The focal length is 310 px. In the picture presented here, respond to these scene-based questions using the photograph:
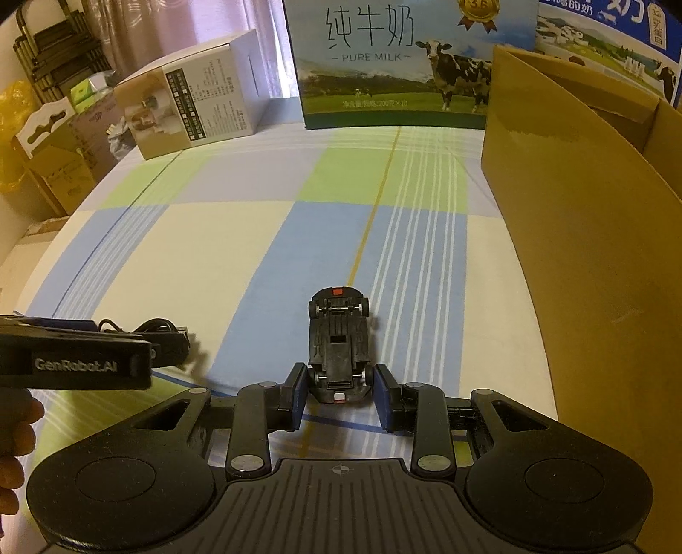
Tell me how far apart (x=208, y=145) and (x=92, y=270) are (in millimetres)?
222

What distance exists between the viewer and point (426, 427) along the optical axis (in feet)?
0.238

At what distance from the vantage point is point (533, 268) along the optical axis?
183 mm

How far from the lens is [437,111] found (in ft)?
1.042

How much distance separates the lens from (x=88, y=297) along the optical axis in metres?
0.234

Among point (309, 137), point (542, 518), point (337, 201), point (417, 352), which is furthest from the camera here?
point (309, 137)

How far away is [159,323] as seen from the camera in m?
0.179

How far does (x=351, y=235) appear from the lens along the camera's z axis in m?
0.237

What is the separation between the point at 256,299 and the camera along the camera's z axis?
0.212 metres

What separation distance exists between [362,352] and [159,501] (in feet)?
0.360

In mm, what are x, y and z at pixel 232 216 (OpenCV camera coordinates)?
(-96, -70, 268)

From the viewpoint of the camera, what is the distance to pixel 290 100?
1.406 ft

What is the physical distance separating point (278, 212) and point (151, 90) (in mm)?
269

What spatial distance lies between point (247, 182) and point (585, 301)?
29.9 cm

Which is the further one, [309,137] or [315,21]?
[309,137]

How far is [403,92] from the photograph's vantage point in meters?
0.303

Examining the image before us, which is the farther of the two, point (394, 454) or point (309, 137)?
point (309, 137)

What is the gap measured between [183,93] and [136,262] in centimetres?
22.8

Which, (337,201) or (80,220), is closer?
(337,201)

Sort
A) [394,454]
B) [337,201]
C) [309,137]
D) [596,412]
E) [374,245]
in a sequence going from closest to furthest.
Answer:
[596,412] → [394,454] → [374,245] → [337,201] → [309,137]

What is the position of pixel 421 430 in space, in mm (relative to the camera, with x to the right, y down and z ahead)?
(20, 33, 71)

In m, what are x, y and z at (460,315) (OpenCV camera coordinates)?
(0.074, 0.013, 0.187)

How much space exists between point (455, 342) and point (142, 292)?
23.9 cm
